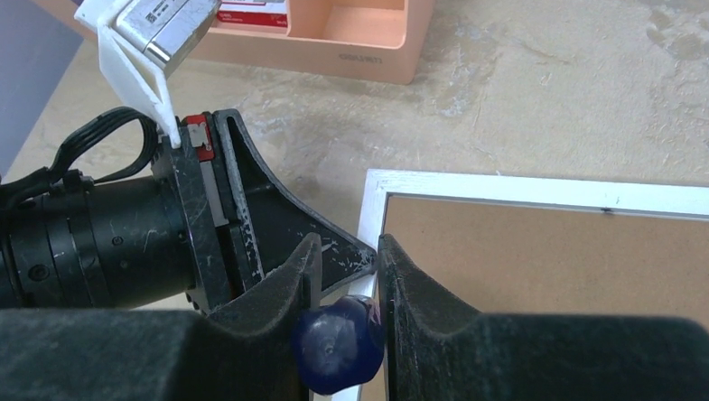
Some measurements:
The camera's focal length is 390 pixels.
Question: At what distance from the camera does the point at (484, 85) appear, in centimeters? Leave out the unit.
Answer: 26.4

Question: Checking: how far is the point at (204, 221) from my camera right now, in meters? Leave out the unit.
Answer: 0.158

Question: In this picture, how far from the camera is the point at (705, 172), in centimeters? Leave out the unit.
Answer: 21.5

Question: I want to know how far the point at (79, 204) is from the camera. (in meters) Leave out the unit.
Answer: 0.150

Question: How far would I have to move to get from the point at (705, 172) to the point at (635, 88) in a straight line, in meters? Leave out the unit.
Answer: 0.062

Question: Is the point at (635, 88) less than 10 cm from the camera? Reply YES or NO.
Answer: NO.

